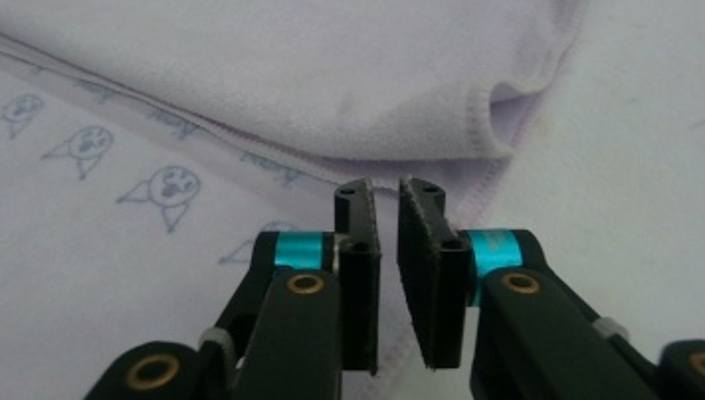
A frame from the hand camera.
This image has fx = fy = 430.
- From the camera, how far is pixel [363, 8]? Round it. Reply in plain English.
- Pixel [363, 8] is at a depth of 0.21 m.
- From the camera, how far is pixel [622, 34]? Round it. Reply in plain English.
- Pixel [622, 34] is at a depth of 0.19 m.
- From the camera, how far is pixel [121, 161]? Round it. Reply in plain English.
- Pixel [121, 161] is at a depth of 0.18 m.
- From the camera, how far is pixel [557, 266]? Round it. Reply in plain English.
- Pixel [557, 266] is at a depth of 0.13 m.
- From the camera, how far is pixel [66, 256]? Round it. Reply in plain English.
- Pixel [66, 256] is at a depth of 0.15 m.
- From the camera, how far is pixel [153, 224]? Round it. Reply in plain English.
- Pixel [153, 224] is at a depth of 0.16 m.
